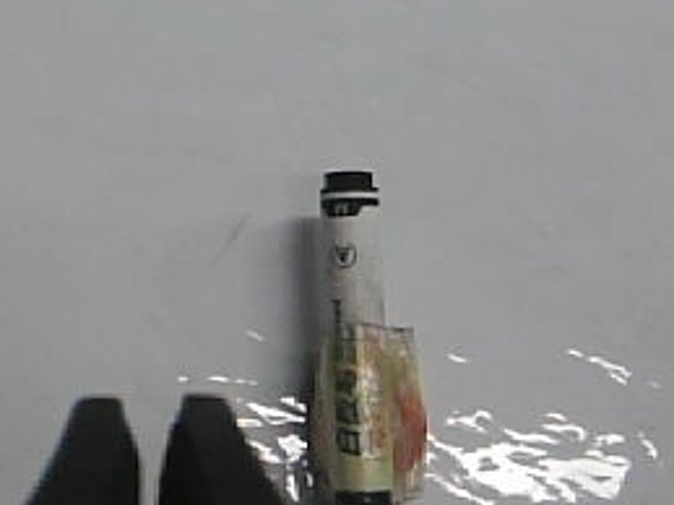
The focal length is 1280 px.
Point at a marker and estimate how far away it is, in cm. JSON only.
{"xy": [352, 347], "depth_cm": 32.1}
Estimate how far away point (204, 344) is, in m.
0.347
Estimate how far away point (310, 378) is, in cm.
34.6
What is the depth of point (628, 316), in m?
0.352
